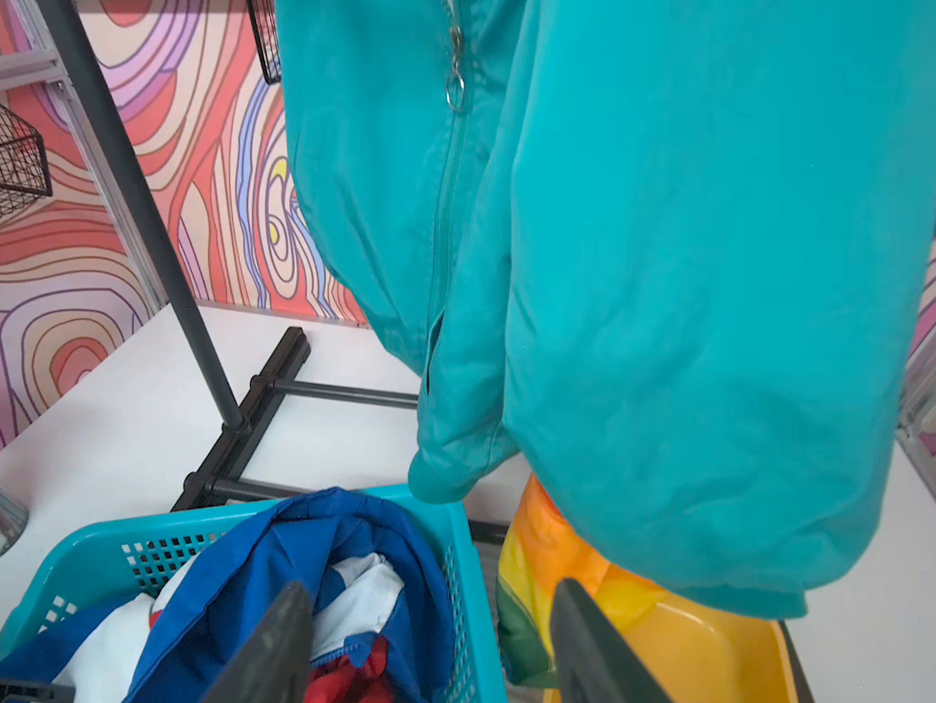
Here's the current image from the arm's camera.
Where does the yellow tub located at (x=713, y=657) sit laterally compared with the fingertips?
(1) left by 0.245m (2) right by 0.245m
(2) right by 0.245m
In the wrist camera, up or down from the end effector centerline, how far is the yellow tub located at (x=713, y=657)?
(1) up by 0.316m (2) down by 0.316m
(2) down by 0.316m
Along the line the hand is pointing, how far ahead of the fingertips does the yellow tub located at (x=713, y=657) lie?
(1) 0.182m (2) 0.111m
(1) 0.182m
